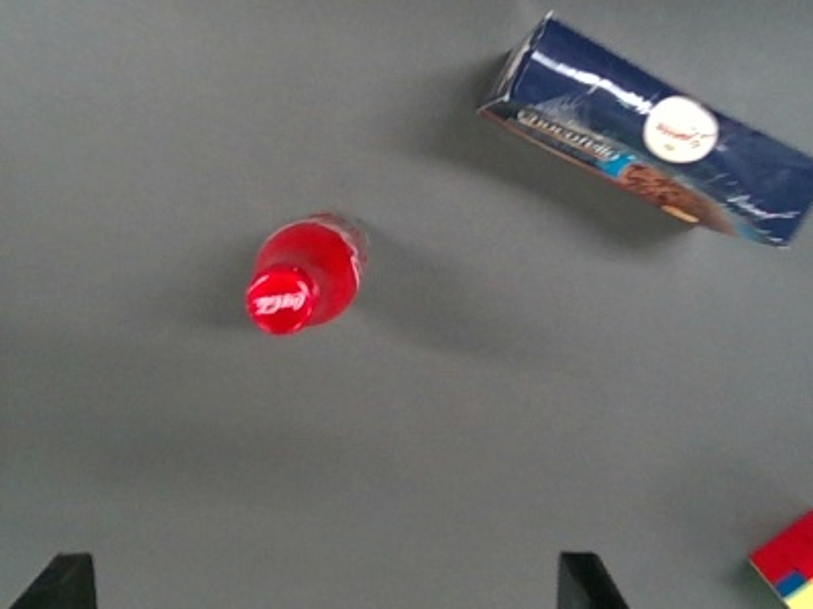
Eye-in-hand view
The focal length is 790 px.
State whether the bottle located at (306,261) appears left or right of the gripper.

For the bottle located at (306,261), it's left.

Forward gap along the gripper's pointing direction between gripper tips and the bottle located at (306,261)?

Approximately 8.2 inches.

